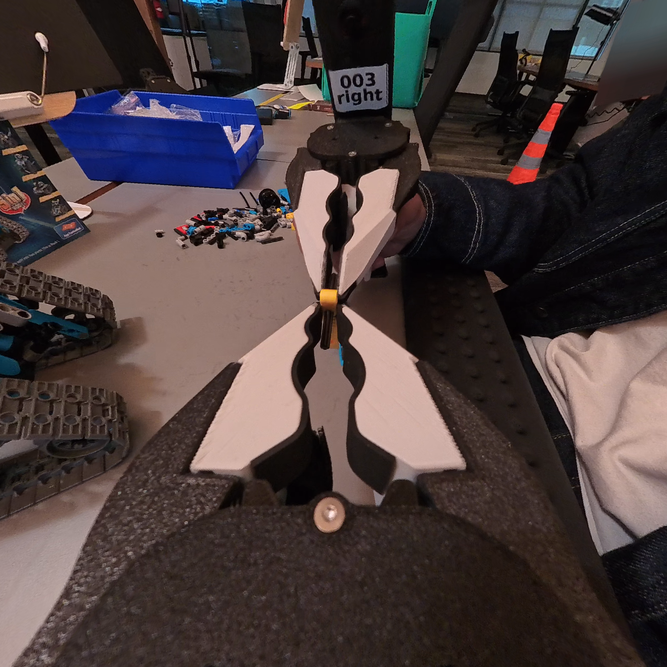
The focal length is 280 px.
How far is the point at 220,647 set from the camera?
3.8 cm

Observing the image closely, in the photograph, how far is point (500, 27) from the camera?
453.9 centimetres

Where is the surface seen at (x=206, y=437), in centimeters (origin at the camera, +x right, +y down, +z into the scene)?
(-3.2, 2.6, 7.0)

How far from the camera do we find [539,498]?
0.058m

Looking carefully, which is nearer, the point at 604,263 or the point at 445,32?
the point at 604,263

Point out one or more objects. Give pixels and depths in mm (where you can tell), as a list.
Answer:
- blue bin (155, 144): 456 mm
- tracked robot model (54, 324): 185 mm
- thin black axle (326, 332)
- black perforated mat (462, 343): 254 mm

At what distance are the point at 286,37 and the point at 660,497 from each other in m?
1.706

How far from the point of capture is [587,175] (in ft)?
0.962

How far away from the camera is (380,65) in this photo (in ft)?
0.584

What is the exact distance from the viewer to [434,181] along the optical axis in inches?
11.30

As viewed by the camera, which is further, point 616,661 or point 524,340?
point 524,340

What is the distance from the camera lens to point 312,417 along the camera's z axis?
0.220 metres

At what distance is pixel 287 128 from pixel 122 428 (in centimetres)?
95.1

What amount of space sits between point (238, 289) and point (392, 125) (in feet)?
0.713

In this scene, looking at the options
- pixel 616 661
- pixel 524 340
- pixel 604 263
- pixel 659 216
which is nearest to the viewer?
pixel 616 661

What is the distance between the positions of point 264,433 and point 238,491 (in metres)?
0.014

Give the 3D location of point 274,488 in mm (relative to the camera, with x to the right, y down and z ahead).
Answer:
(-16, 41, 74)

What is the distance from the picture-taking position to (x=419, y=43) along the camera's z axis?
102.3cm
